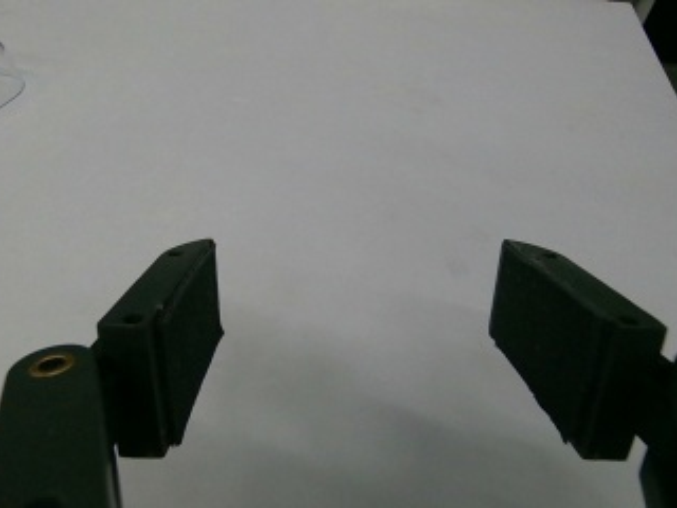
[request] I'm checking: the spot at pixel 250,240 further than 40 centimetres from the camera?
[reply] No.
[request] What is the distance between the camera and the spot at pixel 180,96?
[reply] 23.0 centimetres.
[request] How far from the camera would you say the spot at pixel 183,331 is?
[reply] 7.6 centimetres.
